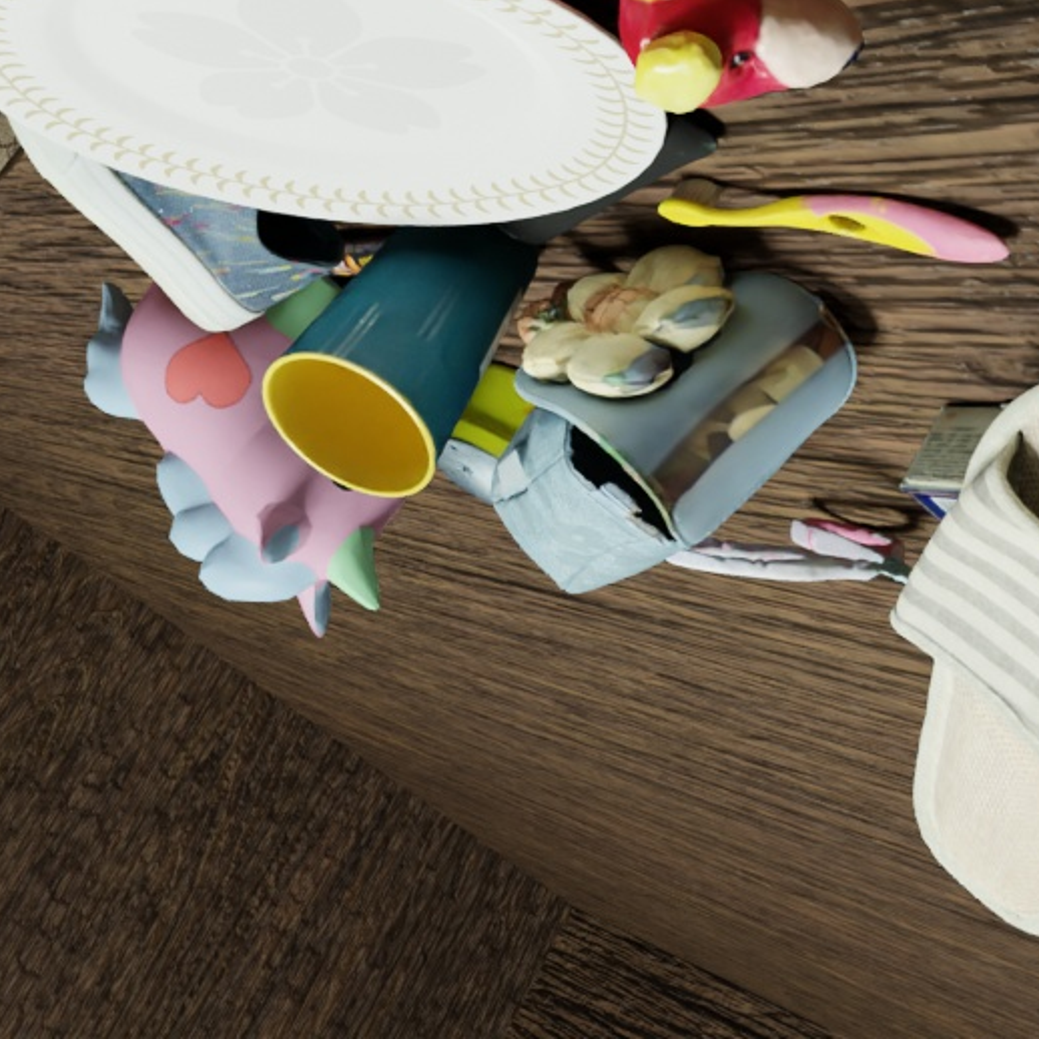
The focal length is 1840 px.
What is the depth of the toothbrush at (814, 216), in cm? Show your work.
Opposite edges: (659, 203), (1010, 251)
Actual size across the line of sight ≈ 12.0 cm
Apparent size = √((1010 − 659)² + (251 − 203)²) = 354 px
Distance from the camera = focal length × actual size ÷ apparent size = 1840 × 12.0 ÷ 354 = 62.4 cm
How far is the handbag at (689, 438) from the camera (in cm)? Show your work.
Opposite edges: (496, 512), (853, 348)
Actual size across the line of sight ≈ 15.9 cm
Apparent size = √((853 − 496)² + (512 − 348)²) = 393 px
Distance from the camera = focal length × actual size ÷ apparent size = 1840 × 15.9 ÷ 393 = 74.4 cm
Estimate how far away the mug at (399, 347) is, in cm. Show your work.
Opposite edges: (483, 227), (349, 490)
Actual size across the line of sight ≈ 12.2 cm
Apparent size = √((483 − 349)² + (490 − 227)²) = 295 px
Distance from the camera = focal length × actual size ÷ apparent size = 1840 × 12.2 ÷ 295 = 76.1 cm
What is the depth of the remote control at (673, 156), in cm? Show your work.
Opposite edges: (506, 235), (716, 121)
Actual size across the line of sight ≈ 8.9 cm
Apparent size = √((716 − 506)² + (235 − 121)²) = 239 px
Distance from the camera = focal length × actual size ÷ apparent size = 1840 × 8.9 ÷ 239 = 68.5 cm
